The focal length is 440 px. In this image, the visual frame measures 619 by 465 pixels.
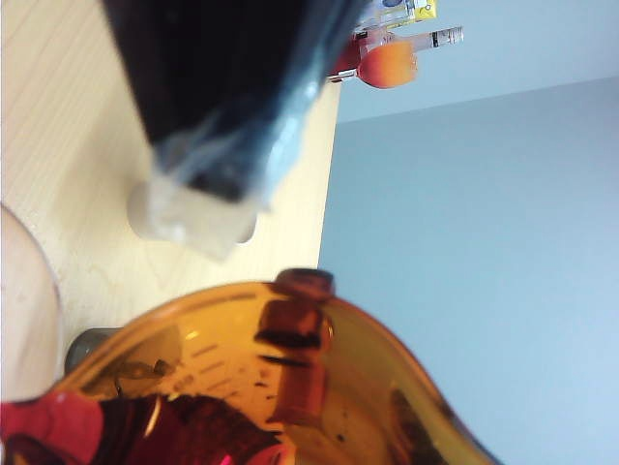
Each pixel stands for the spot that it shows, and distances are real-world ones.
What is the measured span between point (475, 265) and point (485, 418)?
586 millimetres

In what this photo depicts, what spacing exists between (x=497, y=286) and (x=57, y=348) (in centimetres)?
168.2

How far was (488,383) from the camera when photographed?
1.561 m

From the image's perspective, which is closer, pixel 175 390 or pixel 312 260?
pixel 175 390

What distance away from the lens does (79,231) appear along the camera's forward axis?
33.5 centimetres

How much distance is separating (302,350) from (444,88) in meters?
2.399

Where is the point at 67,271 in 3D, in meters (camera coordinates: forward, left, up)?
(0.322, 0.180, -0.030)

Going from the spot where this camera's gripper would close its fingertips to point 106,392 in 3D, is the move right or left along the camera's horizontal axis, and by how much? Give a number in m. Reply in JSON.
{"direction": "left", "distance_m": 0.023}

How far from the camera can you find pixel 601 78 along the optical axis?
6.689 feet

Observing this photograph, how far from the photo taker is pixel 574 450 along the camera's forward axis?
1365 mm

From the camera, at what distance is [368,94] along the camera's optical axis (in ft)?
7.813

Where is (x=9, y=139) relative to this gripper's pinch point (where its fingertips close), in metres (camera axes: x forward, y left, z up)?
(0.192, 0.191, 0.097)

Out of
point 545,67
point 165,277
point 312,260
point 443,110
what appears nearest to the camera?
point 165,277

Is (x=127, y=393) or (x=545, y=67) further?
(x=545, y=67)

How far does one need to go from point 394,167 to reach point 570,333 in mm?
1112

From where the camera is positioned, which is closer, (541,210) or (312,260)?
(312,260)

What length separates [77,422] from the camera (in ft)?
0.207

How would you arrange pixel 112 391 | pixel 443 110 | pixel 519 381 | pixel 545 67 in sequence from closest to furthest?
pixel 112 391, pixel 519 381, pixel 545 67, pixel 443 110

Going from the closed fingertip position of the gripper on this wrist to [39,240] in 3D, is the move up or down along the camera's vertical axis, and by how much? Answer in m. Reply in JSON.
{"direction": "up", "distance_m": 0.031}

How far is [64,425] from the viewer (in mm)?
62

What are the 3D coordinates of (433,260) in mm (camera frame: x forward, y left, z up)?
(1895, -511, -125)

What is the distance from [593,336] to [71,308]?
165.6 centimetres

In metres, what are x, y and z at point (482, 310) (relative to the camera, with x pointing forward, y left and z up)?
(1.700, -0.643, -0.305)

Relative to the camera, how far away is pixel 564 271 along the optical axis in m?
1.653

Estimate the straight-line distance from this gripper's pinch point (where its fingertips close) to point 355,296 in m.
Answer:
1.867

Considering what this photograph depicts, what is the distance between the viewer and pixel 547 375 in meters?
1.502

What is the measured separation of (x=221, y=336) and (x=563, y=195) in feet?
6.675
